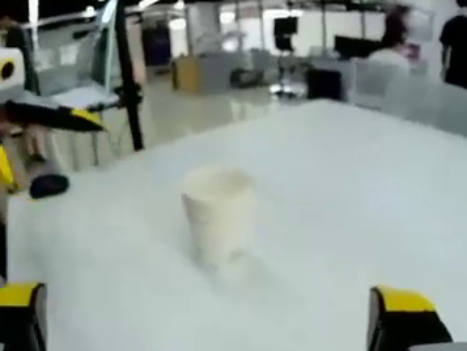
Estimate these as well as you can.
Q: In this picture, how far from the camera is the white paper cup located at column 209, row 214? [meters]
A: It's about 0.277 m away.
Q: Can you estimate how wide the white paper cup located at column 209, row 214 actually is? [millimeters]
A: Probably around 73 mm.
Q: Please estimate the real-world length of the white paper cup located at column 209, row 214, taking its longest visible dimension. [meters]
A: About 0.123 m.
